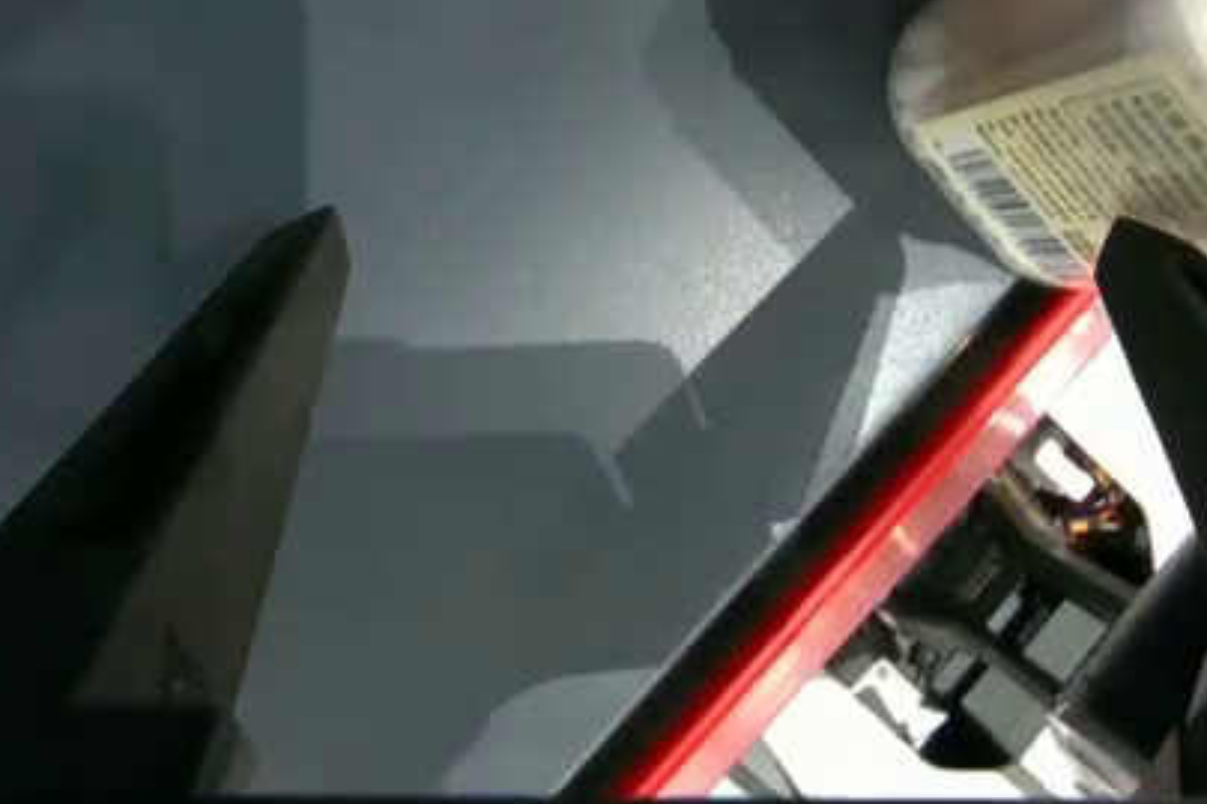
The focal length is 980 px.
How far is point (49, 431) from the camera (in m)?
0.145
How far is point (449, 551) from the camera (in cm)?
15.4
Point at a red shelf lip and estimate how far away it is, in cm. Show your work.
Pixel: (808, 629)
Edges: (843, 533), (896, 581)
Apparent size = sqrt((896 - 843)**2 + (581 - 533)**2) = 72 px
Physical size ~ 1.2 cm
Distance from the camera = focal length * physical size / apparent size = 980 * 1.2 / 72 = 16.3 cm
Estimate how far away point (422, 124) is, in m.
0.154
